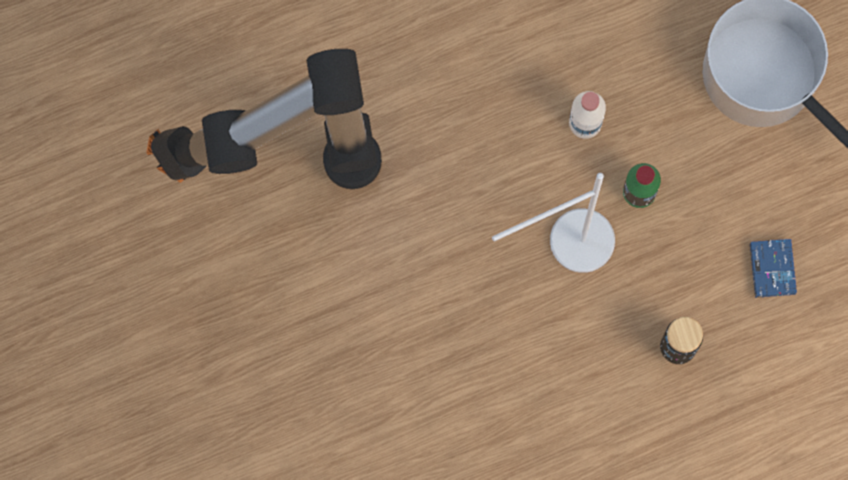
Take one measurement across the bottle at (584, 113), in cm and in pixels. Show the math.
Real size ~ 5.5 cm
Opposite edges: (571, 111), (603, 118)
Size in pixels = sqrt((603 - 571)**2 + (118 - 111)**2) = 33 px
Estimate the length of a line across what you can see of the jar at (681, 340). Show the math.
Real size ~ 5.8 cm
Opposite edges: (665, 332), (697, 348)
Size in pixels = sqrt((697 - 665)**2 + (348 - 332)**2) = 36 px
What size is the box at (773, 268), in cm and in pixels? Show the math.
Real size ~ 9.3 cm
Opposite edges: (770, 240), (776, 295)
Size in pixels = sqrt((776 - 770)**2 + (295 - 240)**2) = 55 px
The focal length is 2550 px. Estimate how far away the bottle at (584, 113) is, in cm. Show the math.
Distance from the camera = focal length * real size / size in pixels = 2550 * 5.5 / 33 = 425.0 cm
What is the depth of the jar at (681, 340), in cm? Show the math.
Distance from the camera = focal length * real size / size in pixels = 2550 * 5.8 / 36 = 410.8 cm
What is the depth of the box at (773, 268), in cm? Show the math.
Distance from the camera = focal length * real size / size in pixels = 2550 * 9.3 / 55 = 431.2 cm
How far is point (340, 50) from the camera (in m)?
3.808
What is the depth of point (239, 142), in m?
3.894
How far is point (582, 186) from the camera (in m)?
4.323
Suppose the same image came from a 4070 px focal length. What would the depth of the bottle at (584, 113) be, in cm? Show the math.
Distance from the camera = focal length * real size / size in pixels = 4070 * 5.5 / 33 = 678.3 cm
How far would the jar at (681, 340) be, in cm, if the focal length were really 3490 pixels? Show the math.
Distance from the camera = focal length * real size / size in pixels = 3490 * 5.8 / 36 = 562.3 cm
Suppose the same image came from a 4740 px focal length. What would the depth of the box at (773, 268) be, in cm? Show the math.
Distance from the camera = focal length * real size / size in pixels = 4740 * 9.3 / 55 = 801.5 cm
